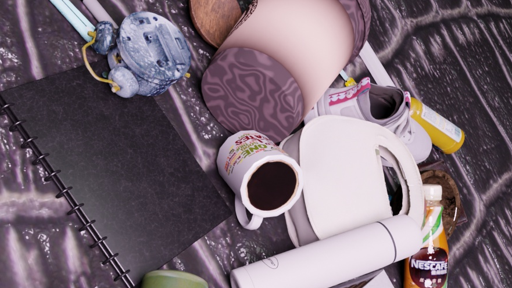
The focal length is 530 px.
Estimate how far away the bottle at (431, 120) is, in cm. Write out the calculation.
Opposite edges: (404, 97), (464, 140)
True size ≈ 13.0 cm
Size in the image = √((464 - 404)² + (140 - 97)²) = 74 px
Distance = focal length × true size / size in the image = 530 × 13.0 / 74 = 93.1 cm
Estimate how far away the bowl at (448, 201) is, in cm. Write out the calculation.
Opposite edges: (398, 186), (466, 220)
True size ≈ 11.7 cm
Size in the image = √((466 - 398)² + (220 - 186)²) = 76 px
Distance = focal length × true size / size in the image = 530 × 11.7 / 76 = 81.6 cm
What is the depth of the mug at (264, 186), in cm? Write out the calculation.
Opposite edges: (243, 130), (277, 216)
True size ≈ 10.8 cm
Size in the image = √((277 - 243)² + (216 - 130)²) = 92 px
Distance = focal length × true size / size in the image = 530 × 10.8 / 92 = 62.2 cm
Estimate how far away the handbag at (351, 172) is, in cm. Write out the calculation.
Opposite edges: (285, 213), (424, 213)
True size ≈ 18.7 cm
Size in the image = 424 - 285 = 139 px
Distance = focal length × true size / size in the image = 530 × 18.7 / 139 = 71.3 cm
